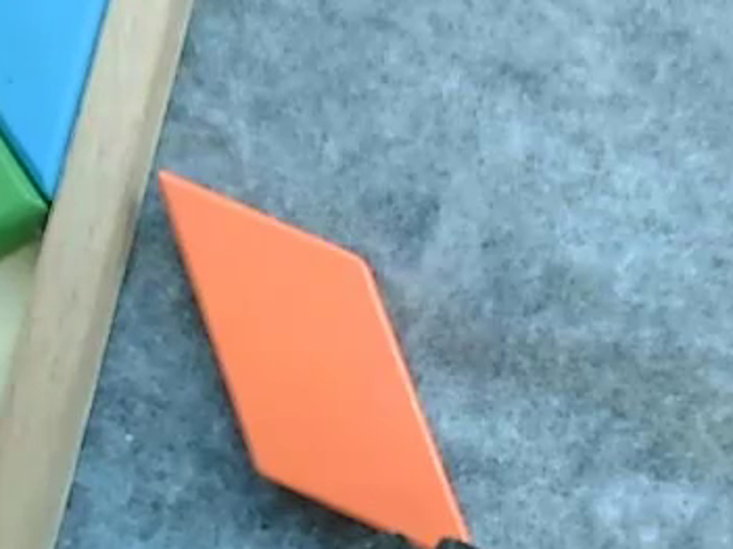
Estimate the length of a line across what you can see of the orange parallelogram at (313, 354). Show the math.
Real size ~ 2.5 cm
Endpoints: (229, 386), (392, 326)
Size in the image = sqrt((392 - 229)**2 + (386 - 326)**2) = 174 px
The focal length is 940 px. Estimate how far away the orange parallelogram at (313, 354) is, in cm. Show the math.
Depth = focal length * real size / size in the image = 940 * 2.5 / 174 = 13.5 cm
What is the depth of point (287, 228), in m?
0.138
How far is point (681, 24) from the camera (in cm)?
16.4
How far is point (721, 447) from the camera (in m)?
0.149
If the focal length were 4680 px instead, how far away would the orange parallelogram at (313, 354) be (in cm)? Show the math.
Depth = focal length * real size / size in the image = 4680 * 2.5 / 174 = 67.2 cm
